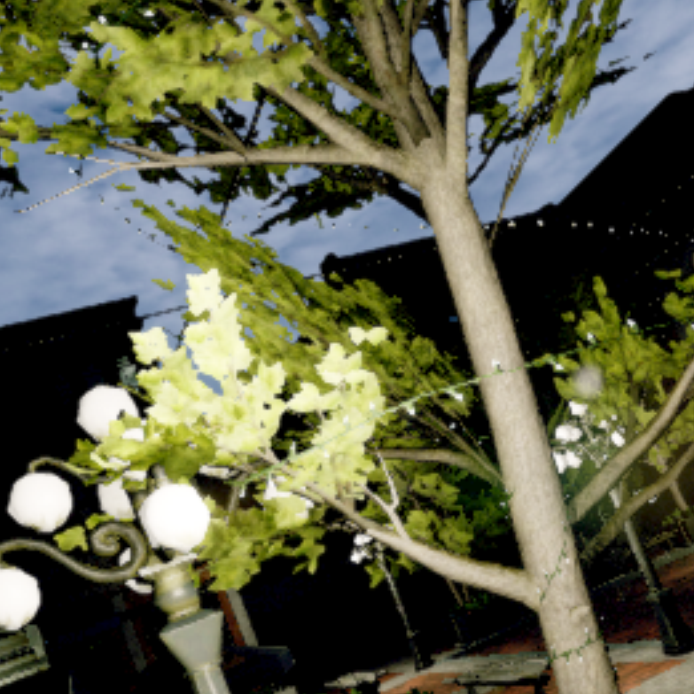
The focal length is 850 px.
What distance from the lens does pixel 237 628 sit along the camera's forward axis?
2301 cm

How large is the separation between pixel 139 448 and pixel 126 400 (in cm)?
60

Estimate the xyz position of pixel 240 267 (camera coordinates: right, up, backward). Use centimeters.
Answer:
(-60, 40, -493)

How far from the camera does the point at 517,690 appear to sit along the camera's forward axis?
12.5 metres

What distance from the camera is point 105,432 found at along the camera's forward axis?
3.64 metres

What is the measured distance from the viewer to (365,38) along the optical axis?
4.57 m

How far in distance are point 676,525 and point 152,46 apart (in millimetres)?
22350

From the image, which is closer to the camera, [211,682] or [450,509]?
[211,682]

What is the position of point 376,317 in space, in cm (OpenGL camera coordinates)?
(19, 14, -568)

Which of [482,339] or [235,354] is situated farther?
[482,339]

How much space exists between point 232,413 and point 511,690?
11.2 metres

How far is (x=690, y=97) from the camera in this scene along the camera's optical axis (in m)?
25.9

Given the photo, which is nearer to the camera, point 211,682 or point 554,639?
point 211,682

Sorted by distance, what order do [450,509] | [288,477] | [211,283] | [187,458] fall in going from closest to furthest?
[211,283]
[187,458]
[288,477]
[450,509]

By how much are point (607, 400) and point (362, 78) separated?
275cm

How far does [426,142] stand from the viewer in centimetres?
449

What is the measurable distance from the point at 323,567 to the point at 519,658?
12.2 meters

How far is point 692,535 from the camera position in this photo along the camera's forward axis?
74.1 ft

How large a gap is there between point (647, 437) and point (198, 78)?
2802mm

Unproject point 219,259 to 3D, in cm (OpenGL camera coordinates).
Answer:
(-70, 44, -483)

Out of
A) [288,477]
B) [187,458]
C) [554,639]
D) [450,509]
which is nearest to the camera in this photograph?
[187,458]

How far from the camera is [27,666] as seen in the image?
11887 millimetres

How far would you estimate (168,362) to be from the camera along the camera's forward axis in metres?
3.06
